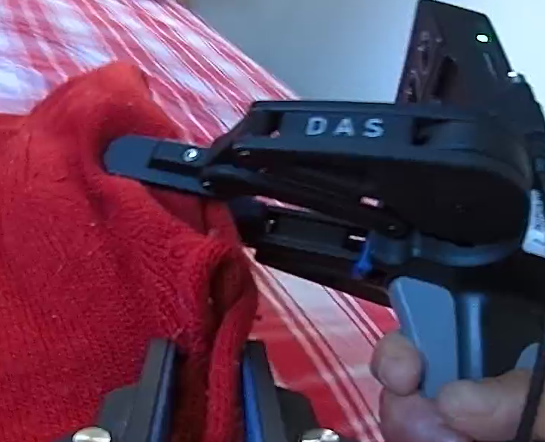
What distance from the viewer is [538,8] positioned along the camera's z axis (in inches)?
48.56

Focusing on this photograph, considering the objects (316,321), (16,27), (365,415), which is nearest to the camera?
(365,415)

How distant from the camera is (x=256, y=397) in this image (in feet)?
0.31

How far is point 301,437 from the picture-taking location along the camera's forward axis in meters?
0.08

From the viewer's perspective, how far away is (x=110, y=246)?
0.457 ft

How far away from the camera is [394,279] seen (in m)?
0.14

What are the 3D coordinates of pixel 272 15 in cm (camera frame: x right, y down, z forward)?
(2.3, -100.0, 208.2)

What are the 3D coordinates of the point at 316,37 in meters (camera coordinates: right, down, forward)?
(0.224, -0.848, 2.004)

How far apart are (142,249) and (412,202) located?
80 mm

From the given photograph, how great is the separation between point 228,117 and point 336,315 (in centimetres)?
37.2

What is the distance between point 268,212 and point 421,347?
85 millimetres

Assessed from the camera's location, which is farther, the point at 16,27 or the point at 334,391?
the point at 16,27

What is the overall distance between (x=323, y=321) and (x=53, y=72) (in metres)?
0.42

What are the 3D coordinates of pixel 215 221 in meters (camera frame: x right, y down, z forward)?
(-0.020, 0.000, 0.158)

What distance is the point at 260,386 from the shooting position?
0.319ft

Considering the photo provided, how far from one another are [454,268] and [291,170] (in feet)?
0.18

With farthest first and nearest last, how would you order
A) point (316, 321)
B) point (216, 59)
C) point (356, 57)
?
point (356, 57), point (216, 59), point (316, 321)

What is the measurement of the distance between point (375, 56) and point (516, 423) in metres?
1.88

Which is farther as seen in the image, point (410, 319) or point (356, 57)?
point (356, 57)

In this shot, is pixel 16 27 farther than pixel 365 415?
Yes

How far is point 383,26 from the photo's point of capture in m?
1.75

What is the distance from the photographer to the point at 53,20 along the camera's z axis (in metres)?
0.66

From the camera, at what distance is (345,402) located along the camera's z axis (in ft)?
0.85
